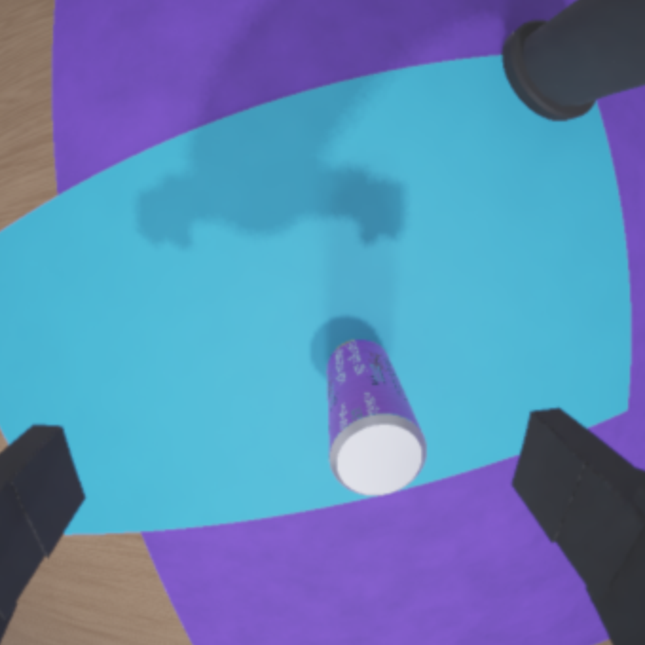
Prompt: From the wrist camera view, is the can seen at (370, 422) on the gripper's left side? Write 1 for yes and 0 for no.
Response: 0

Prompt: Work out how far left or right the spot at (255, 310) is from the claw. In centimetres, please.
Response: 2.9 centimetres left, approximately.

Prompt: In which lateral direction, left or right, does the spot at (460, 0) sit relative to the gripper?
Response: I'd say right.

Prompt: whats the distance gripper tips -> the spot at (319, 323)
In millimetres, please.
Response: 238 millimetres away.

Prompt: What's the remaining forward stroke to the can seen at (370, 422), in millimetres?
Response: Looks like 101 millimetres.

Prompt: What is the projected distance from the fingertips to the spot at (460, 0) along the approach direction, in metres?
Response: Something like 0.229 metres.

